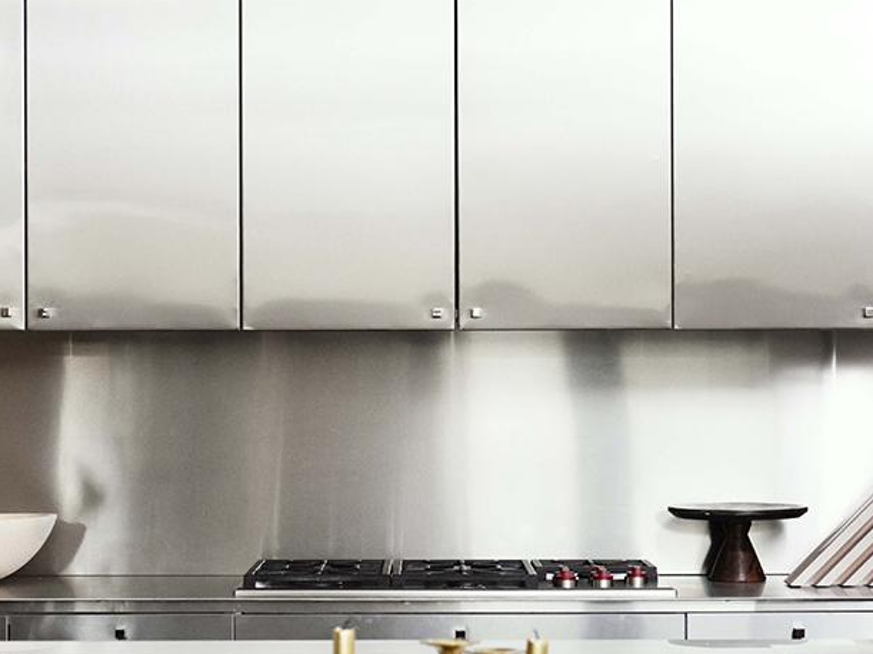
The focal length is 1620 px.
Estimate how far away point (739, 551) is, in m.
4.016
